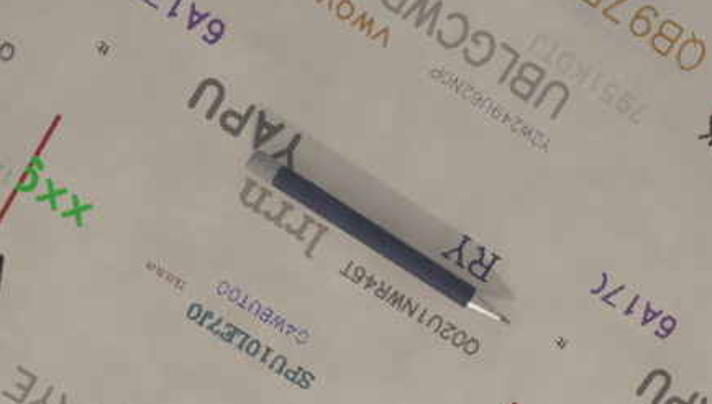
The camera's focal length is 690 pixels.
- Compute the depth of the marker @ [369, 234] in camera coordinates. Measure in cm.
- 32.2 cm.
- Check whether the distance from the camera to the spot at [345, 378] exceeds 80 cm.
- Nope.
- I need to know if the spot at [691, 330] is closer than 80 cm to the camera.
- Yep.
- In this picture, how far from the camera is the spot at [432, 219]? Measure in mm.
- 329 mm.
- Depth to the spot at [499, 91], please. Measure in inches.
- 12.7 in.
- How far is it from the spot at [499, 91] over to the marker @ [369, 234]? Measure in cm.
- 9.0 cm.
